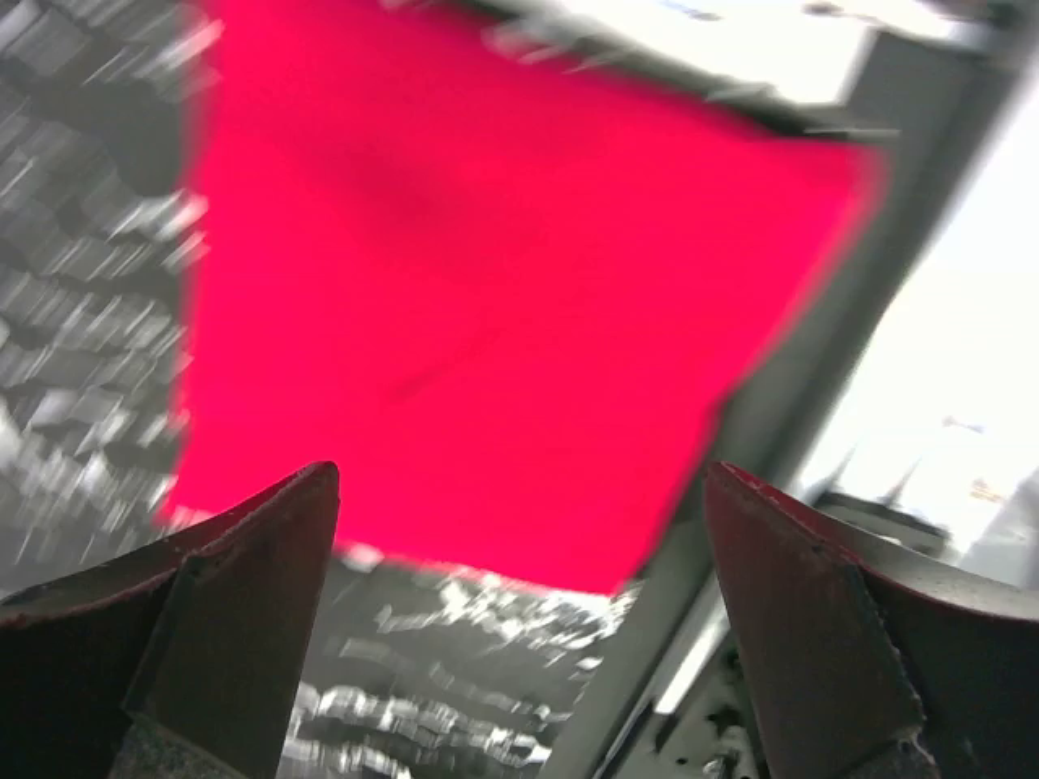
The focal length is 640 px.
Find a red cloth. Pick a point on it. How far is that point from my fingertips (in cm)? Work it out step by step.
Where the fingertips would meet: pixel (518, 479), depth ≈ 14.9 cm
Red cloth: pixel (492, 279), depth ≈ 24.9 cm
Ahead = object depth − fingertip depth = 24.9 − 14.9 = 10.0 cm
Right of the fingertips ≈ -1.1 cm
Down from the fingertips ≈ -6.5 cm
Straight-line distance = √(ahead² + right² + down²) = √(10.0² + (-1.1)² + (-6.5)²) = 12.0 cm
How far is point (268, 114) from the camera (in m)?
0.232
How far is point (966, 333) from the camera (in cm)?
26.1
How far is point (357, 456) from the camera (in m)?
0.286
